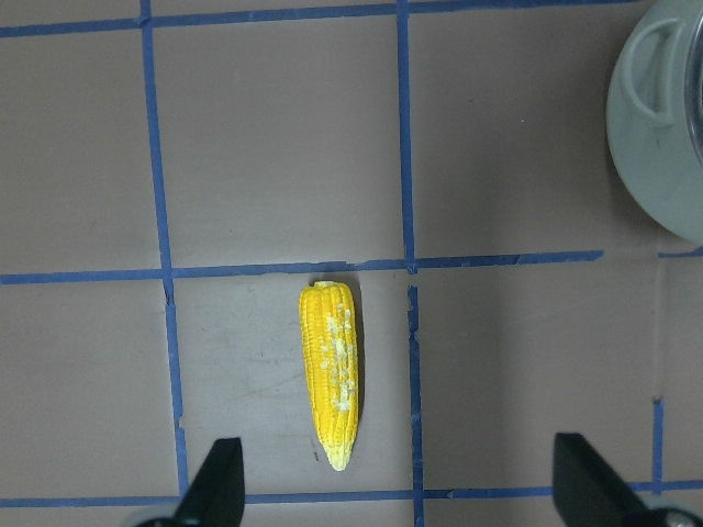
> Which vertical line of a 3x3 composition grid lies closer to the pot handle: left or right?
Right.
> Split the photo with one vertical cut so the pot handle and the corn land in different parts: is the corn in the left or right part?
Left.
